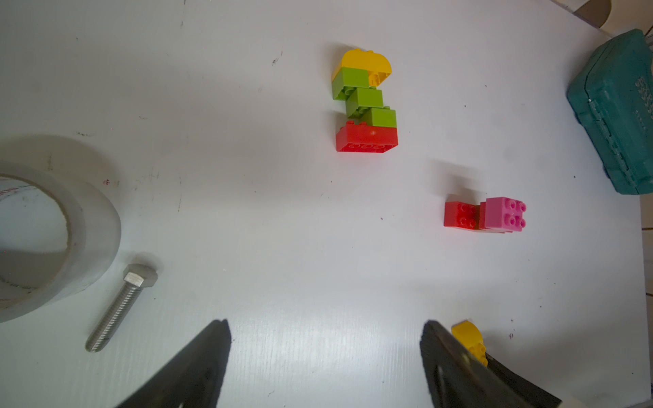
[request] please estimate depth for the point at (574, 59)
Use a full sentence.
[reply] From where the picture was taken, the point at (574, 59) is about 44.5 cm away.
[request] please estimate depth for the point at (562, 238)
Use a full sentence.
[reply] From where the picture was taken, the point at (562, 238) is about 39.3 cm away.
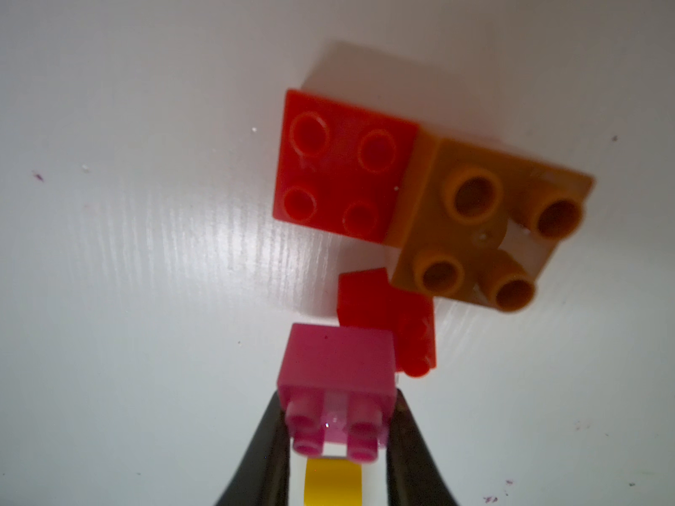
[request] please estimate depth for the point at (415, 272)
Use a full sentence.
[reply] From where the picture was taken, the point at (415, 272) is about 6.1 cm away.
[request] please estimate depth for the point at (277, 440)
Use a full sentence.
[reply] From where the picture was taken, the point at (277, 440) is about 7.5 cm away.
